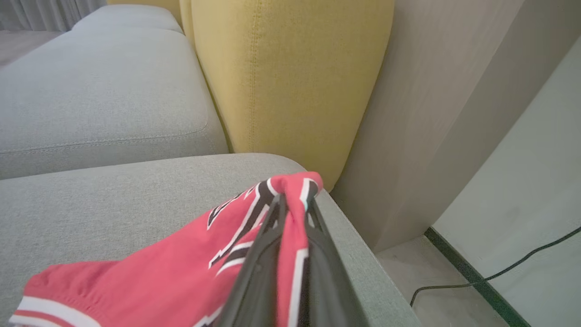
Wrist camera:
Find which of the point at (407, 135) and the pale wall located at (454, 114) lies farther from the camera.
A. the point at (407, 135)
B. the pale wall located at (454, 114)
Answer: A.
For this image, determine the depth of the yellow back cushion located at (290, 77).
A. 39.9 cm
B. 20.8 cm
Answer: A.
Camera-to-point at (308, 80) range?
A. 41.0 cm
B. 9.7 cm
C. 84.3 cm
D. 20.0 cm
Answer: A.
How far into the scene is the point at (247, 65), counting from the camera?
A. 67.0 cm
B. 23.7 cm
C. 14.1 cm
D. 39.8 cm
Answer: D.
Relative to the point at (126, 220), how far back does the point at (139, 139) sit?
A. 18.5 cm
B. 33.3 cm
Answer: A.
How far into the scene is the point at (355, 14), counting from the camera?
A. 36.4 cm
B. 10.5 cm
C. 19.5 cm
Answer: A.
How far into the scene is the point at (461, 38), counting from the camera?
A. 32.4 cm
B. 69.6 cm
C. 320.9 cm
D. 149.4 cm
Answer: A.
